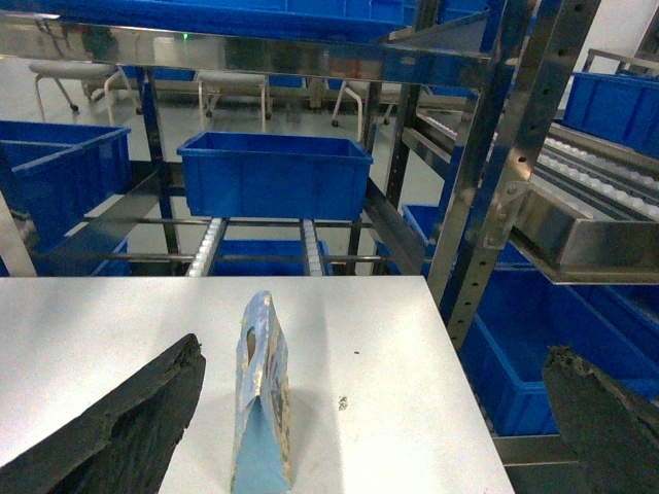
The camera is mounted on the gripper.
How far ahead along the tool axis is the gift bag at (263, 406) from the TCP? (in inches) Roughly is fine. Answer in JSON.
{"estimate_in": 5}
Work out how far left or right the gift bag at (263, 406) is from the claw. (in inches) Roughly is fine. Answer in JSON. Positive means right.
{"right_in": -3}
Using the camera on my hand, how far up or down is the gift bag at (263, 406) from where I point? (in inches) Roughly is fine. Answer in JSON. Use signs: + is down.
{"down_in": 7}
